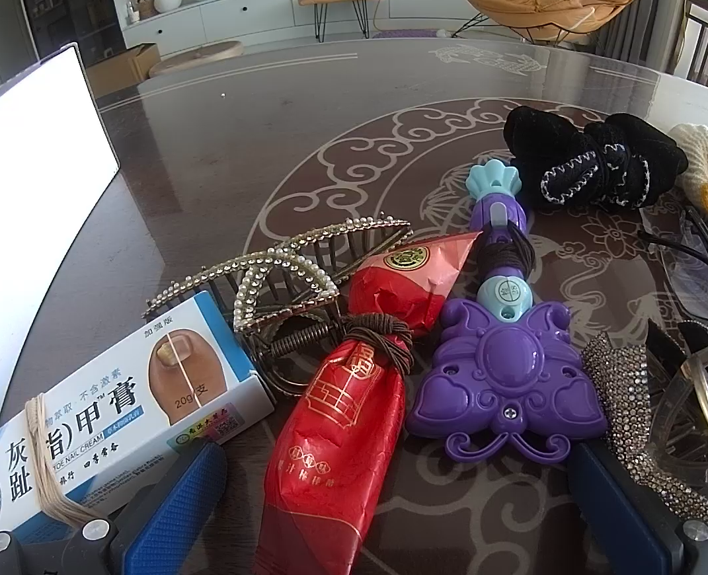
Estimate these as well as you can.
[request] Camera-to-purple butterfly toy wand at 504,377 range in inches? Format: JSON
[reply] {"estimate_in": 3.9}
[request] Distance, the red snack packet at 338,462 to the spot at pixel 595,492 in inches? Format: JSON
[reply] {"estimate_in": 2.5}
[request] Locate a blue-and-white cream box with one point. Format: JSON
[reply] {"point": [100, 416]}
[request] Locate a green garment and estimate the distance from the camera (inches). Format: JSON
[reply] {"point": null, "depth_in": null}
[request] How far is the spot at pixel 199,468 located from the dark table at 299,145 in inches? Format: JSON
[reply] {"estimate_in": 7.3}
